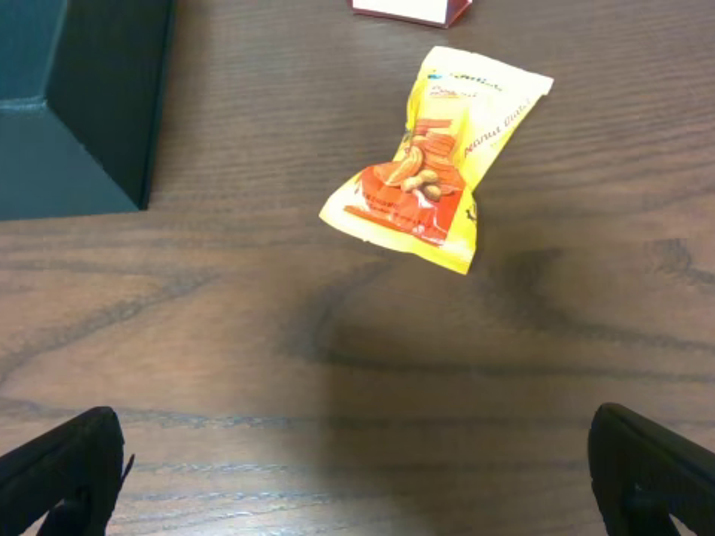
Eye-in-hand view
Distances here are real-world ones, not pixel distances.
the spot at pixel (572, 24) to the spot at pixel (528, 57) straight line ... 3.7 cm
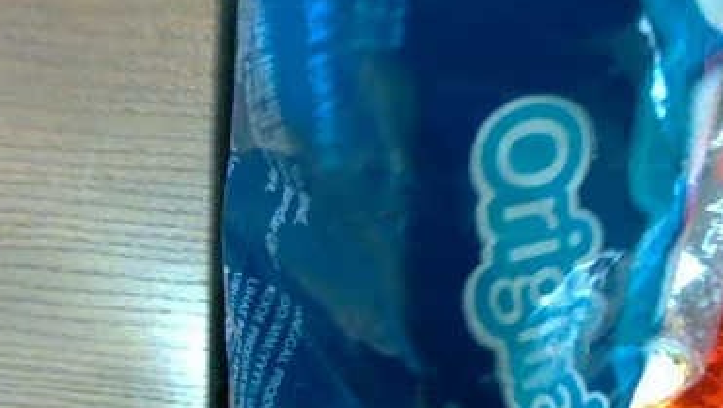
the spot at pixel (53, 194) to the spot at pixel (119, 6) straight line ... 5.1 cm
